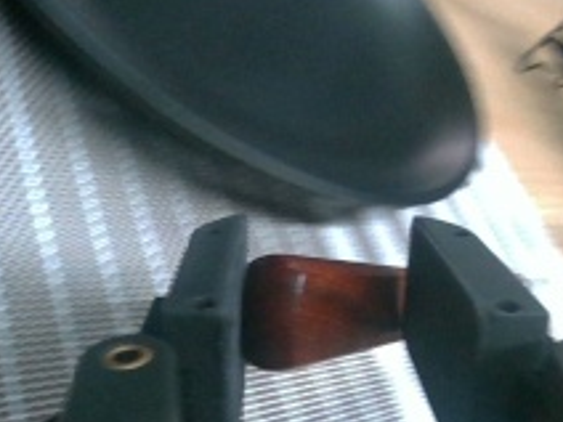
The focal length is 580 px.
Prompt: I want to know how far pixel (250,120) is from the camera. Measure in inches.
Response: I'd estimate 7.2 inches.

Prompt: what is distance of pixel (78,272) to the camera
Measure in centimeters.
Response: Maybe 12.9 centimeters.

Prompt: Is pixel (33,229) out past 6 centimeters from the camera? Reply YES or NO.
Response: YES

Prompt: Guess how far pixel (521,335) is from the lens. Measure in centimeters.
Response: Looks like 7.3 centimeters.

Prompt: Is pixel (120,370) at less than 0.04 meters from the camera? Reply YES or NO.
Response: NO

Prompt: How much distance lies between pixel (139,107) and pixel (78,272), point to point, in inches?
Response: They're about 1.7 inches apart.

